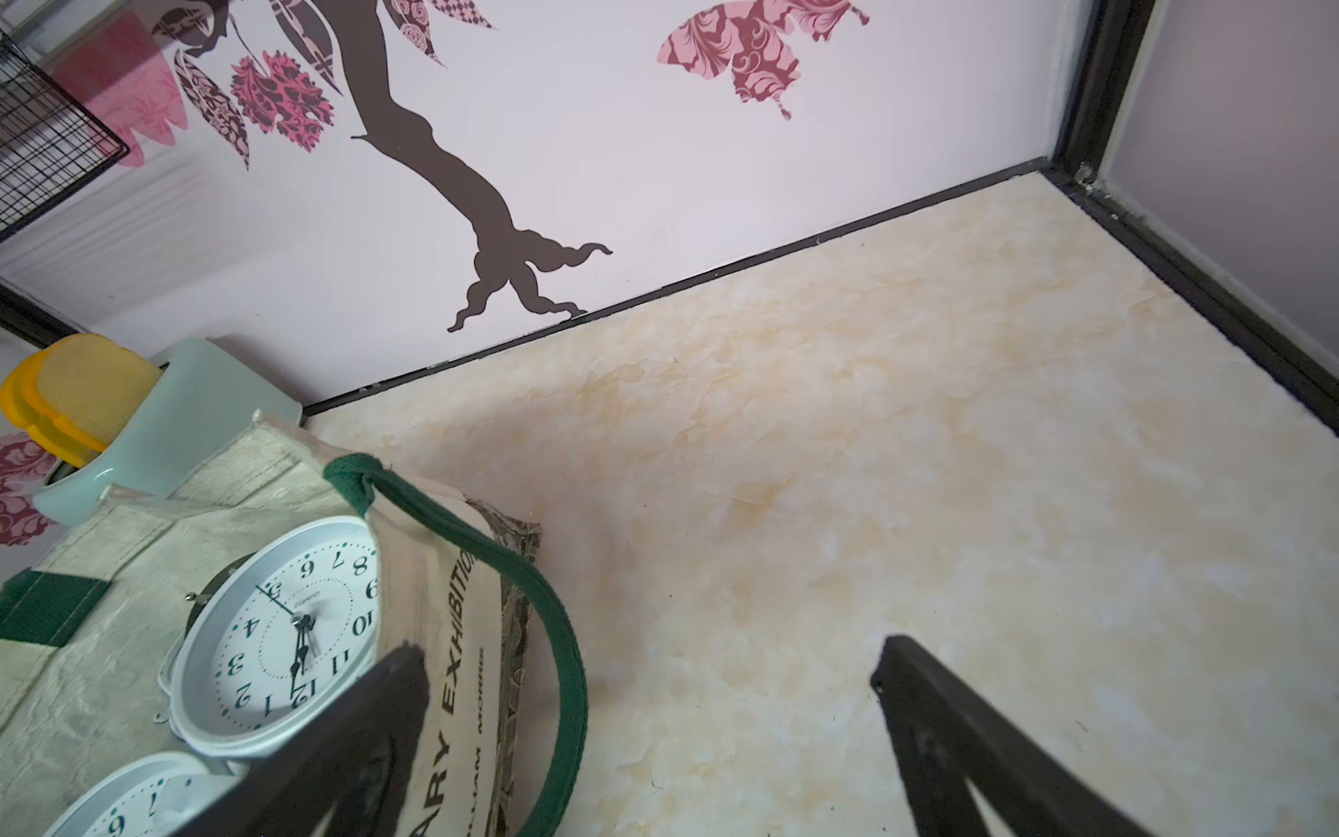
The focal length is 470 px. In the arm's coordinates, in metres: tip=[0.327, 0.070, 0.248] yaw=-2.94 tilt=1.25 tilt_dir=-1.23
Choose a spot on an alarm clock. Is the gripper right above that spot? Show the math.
Alarm clock: pixel (281, 637)
Spot straight below the gripper: (815, 805)
Gap right in the image ≈ -0.221 m
Gap up in the image ≈ 0.048 m
Image right, in the arm's axes = (cos(yaw), sin(yaw)) = (cos(-2.94), sin(-2.94)) = (-0.980, -0.200)
Image up, in the arm's axes = (-sin(yaw), cos(yaw)) = (0.200, -0.980)
Move = gap right · image right + gap up · image up = -0.221 · (-0.980, -0.200) + 0.048 · (0.200, -0.980) = (0.226, -0.003) m
Target = tip + move = (0.327, 0.070) + (0.226, -0.003) = (0.553, 0.067) m
Distance to move = √(0.226² + (-0.003)²) = 0.226 m
Lined up (within 0.02 m)? 0.226 ≥ 0.02, so no
